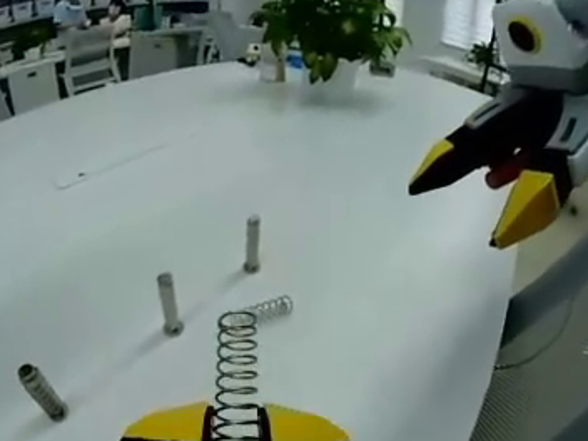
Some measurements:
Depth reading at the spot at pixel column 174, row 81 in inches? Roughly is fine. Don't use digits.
Forty-two inches.
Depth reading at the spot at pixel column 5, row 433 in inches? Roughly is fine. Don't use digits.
Six inches.
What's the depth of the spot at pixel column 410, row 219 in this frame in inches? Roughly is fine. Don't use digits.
Eighteen inches.
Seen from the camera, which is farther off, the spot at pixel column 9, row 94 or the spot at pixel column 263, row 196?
The spot at pixel column 9, row 94.
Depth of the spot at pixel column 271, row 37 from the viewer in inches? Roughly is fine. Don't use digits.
Thirty-four inches.
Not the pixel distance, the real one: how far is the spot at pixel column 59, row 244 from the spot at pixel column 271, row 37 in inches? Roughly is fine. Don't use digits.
Thirty inches.
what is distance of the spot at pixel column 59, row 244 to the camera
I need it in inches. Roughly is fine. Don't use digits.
Thirteen inches.
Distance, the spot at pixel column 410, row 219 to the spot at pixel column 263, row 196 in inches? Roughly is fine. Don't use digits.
Eight inches.
